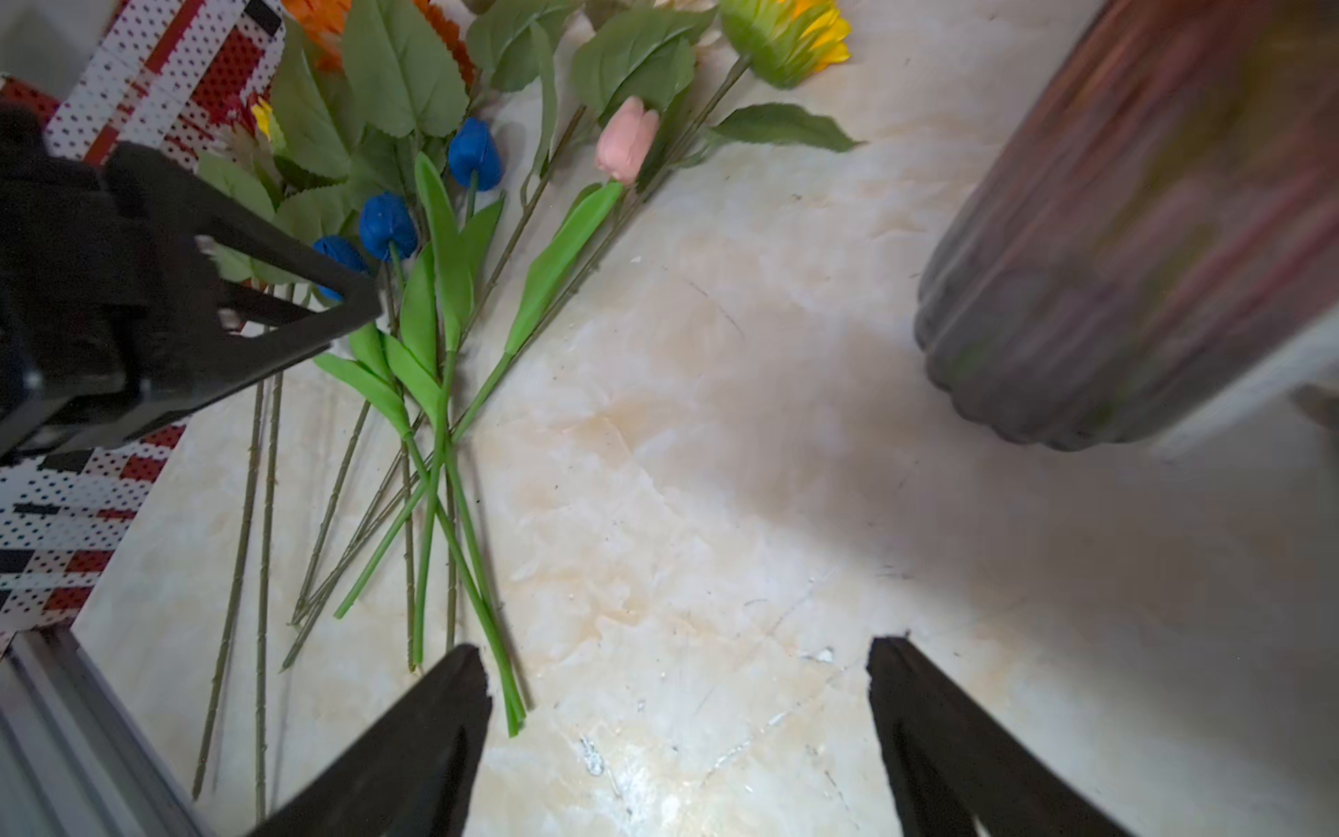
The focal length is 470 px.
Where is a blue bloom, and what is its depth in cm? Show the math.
Location: (471, 155)
Edges: (449, 166), (495, 147)
Size in pixels = √((495 - 449)² + (166 - 147)²) = 50 px
Physical size ≈ 3.4 cm
Distance from the camera = focal length × physical size / size in pixels = 470 × 3.4 / 50 = 32.0 cm
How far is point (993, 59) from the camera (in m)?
0.25
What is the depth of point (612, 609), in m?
0.24
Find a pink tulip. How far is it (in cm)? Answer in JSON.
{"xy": [630, 132], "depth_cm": 27.7}
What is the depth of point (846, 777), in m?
0.19
